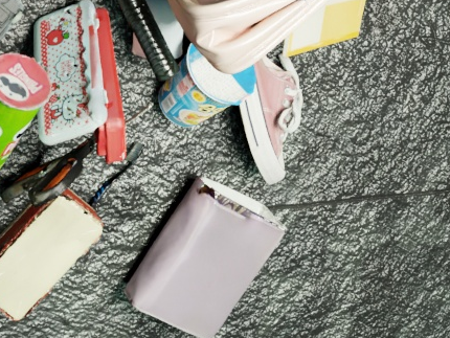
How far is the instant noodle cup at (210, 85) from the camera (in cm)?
122.0
